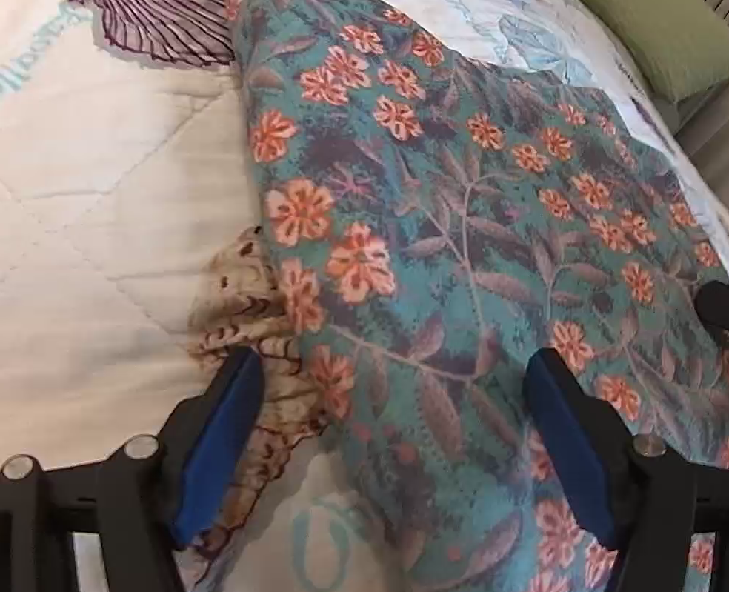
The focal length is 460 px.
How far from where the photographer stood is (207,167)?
0.464ft

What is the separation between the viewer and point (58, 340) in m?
0.102

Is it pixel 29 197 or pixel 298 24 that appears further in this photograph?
pixel 298 24

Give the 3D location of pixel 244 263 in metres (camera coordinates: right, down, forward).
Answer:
(-0.035, -0.009, 0.129)

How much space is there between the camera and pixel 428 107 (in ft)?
0.527

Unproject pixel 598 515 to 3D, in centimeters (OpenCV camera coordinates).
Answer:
(4.0, 4.0, 6.6)

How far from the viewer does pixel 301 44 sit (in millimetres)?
142

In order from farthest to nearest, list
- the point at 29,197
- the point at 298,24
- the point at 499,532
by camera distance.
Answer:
the point at 298,24
the point at 29,197
the point at 499,532

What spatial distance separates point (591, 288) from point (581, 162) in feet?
0.236

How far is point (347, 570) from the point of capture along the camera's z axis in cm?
10.1

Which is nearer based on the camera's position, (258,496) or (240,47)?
(258,496)

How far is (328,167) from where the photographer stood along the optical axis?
4.93 inches

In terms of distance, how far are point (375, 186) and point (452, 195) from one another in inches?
1.15

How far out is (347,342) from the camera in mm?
106

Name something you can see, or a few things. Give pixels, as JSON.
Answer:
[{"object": "quilt", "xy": [6, 143]}]

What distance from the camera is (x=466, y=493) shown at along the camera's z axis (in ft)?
0.294

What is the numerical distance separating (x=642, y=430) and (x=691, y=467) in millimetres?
62

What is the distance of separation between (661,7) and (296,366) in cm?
112.5
